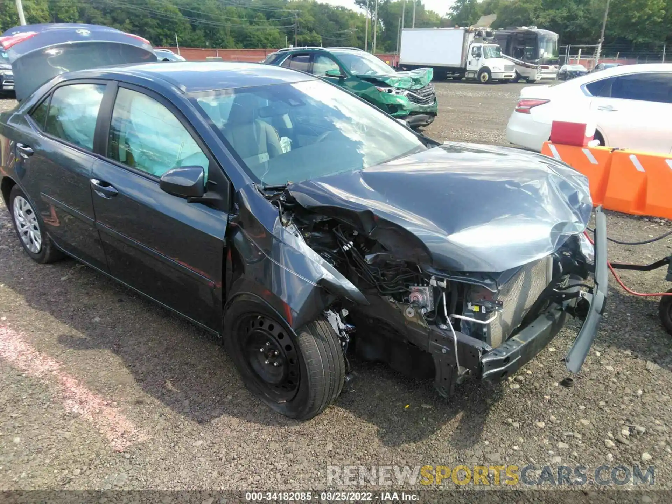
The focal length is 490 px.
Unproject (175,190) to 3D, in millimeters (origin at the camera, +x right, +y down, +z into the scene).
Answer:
(-860, -328, 2617)

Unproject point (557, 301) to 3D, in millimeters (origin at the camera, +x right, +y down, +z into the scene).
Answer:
(1253, 282, 2768)

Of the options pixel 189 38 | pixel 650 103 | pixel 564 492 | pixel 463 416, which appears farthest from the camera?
pixel 189 38

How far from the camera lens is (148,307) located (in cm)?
379

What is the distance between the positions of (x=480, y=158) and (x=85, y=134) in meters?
2.75

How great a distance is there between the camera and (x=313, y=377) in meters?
2.45

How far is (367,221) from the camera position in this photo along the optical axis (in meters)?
2.34

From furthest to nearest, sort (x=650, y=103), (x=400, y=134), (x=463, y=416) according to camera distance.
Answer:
(x=650, y=103)
(x=400, y=134)
(x=463, y=416)

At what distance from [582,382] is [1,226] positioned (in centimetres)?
580

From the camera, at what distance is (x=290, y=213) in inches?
99.9

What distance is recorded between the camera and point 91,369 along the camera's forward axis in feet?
10.1

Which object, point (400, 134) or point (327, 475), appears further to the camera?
point (400, 134)

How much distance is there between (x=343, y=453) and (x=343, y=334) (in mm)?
595

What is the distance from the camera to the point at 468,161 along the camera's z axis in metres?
2.98

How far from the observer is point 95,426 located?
8.66 ft

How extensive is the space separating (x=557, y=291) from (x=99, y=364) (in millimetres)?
2833

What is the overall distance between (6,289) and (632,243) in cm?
510

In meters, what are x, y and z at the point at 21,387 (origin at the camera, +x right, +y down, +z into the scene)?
(-1.88, 0.81, 2.93)

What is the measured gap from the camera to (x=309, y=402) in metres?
2.53

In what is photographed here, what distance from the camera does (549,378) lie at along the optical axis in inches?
118

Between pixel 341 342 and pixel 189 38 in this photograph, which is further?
pixel 189 38

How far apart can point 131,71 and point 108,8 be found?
78291mm

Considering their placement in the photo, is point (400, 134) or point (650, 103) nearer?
point (400, 134)
